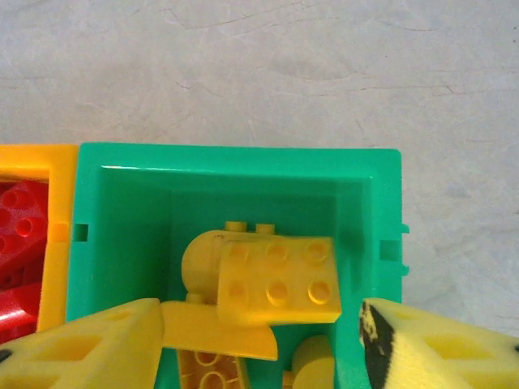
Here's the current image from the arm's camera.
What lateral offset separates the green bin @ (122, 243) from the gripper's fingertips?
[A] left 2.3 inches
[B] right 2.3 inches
A
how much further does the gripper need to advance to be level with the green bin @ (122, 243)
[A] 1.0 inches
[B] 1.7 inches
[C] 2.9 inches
B
